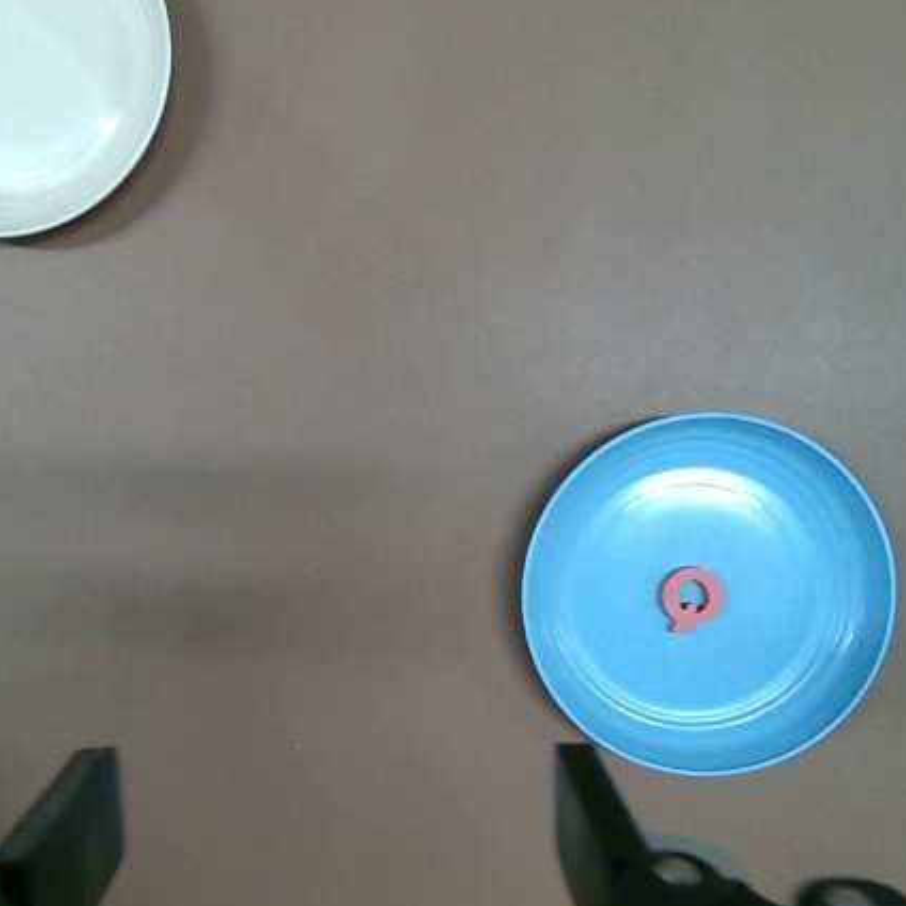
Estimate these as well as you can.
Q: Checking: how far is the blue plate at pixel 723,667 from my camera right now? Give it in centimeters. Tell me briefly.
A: 45.9 cm from the camera.
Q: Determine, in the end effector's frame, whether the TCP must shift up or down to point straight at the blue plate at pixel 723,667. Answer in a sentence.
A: You'd move down.
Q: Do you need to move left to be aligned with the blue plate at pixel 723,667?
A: No.
